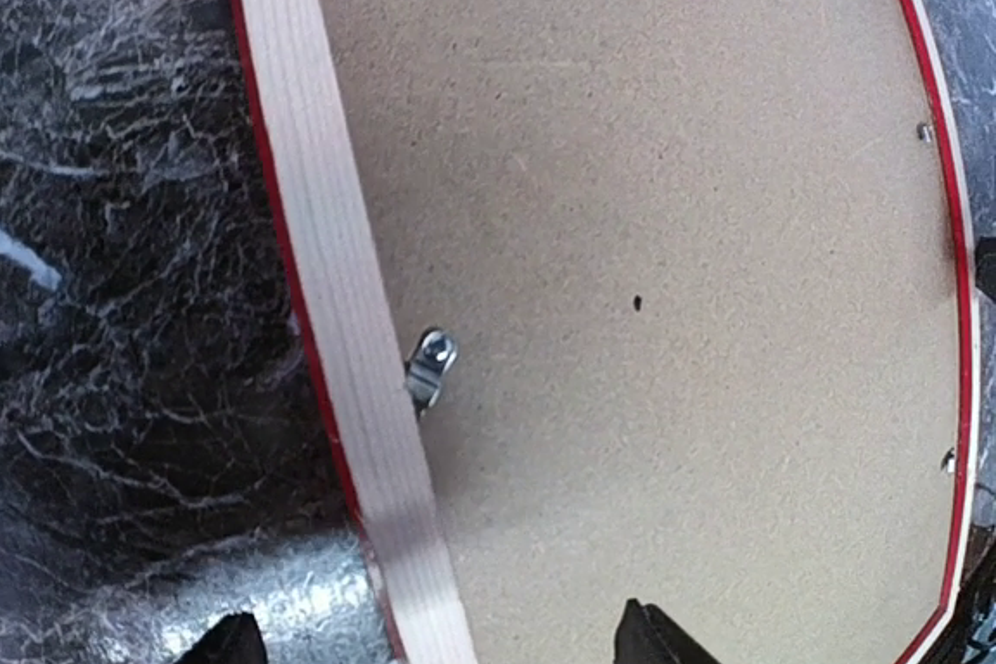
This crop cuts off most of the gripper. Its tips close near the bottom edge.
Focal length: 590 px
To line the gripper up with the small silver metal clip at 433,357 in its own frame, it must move 29 mm up.
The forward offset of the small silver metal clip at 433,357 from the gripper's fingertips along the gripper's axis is 54 mm.
